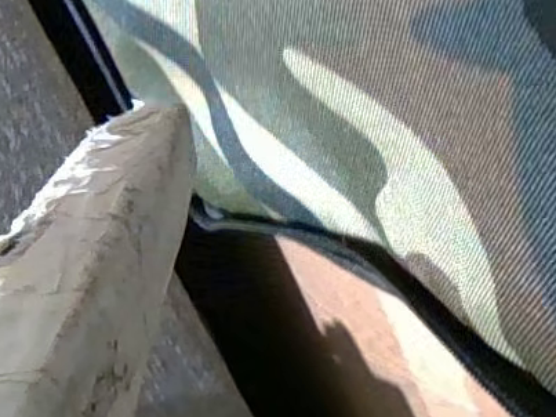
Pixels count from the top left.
(1) For the spot at column 327, row 301 and the spot at column 20, row 148, whose distance to the camera is larger?
Solution: the spot at column 327, row 301
(2) For this image, is the spot at column 247, row 267 less than 200 centimetres away from the camera?
Solution: yes
(3) Depth to the spot at column 356, row 336, please. Give it in centimeters.
Solution: 82.9 centimetres
